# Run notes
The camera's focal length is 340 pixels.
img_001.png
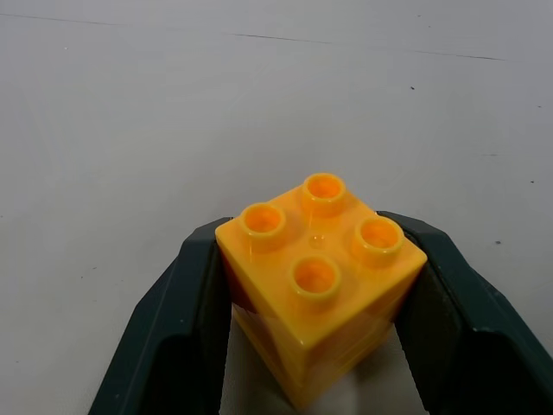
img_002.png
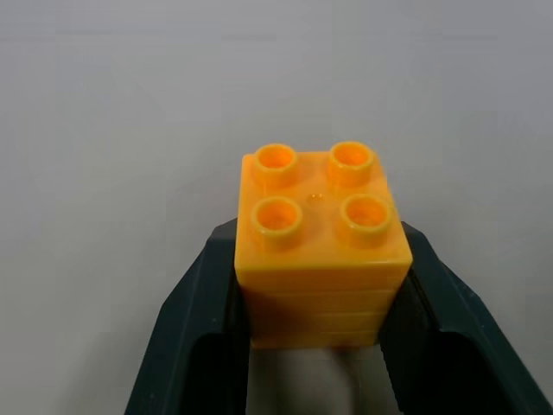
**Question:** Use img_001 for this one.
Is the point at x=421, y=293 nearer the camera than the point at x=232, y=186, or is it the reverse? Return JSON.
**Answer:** {"result": "point at x=421, y=293"}

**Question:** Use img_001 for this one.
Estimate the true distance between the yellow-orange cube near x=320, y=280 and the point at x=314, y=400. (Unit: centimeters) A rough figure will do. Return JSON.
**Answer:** {"result_cm": 4}

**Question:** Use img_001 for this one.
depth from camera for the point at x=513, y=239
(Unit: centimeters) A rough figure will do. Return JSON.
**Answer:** {"result_cm": 12}

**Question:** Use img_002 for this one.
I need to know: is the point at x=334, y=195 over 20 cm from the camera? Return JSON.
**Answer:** {"result": false}

